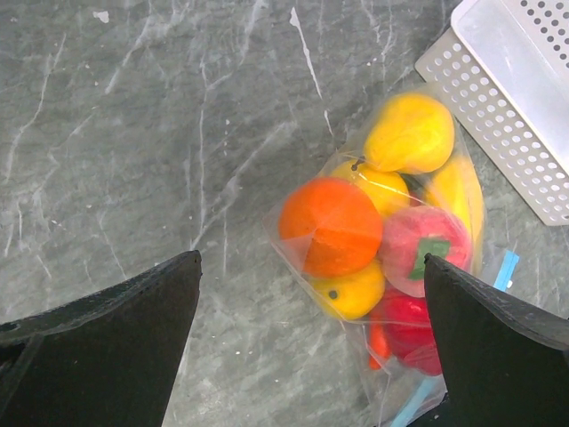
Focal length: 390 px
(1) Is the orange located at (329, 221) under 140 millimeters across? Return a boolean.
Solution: true
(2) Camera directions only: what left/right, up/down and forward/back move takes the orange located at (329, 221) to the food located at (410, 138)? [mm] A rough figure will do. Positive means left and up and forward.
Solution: (-65, +66, +56)
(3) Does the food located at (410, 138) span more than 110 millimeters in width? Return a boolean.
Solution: false
